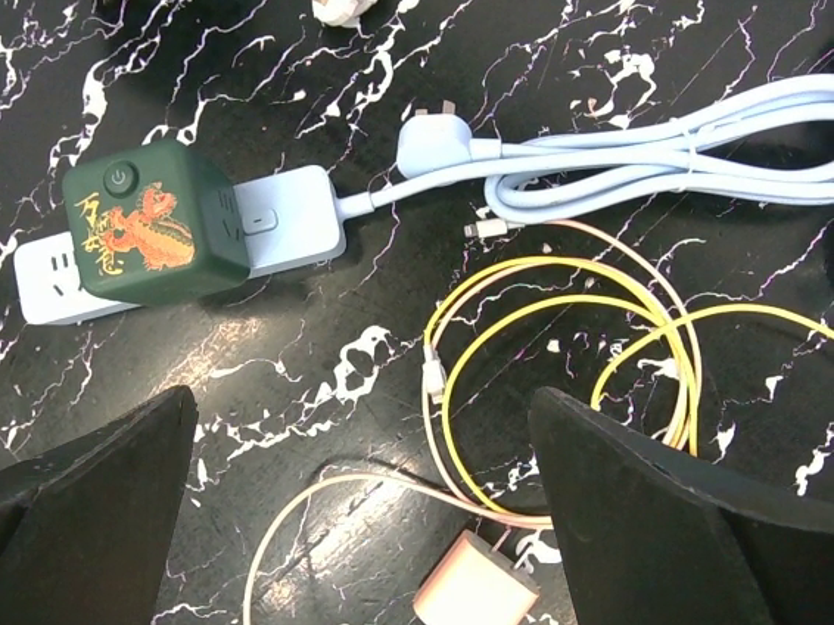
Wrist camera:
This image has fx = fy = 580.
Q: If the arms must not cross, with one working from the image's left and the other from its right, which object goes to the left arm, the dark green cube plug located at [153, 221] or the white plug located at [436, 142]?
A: The dark green cube plug.
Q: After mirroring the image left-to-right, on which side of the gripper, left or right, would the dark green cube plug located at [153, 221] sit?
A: Right.
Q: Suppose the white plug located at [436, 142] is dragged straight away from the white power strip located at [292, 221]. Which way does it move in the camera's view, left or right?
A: Right.
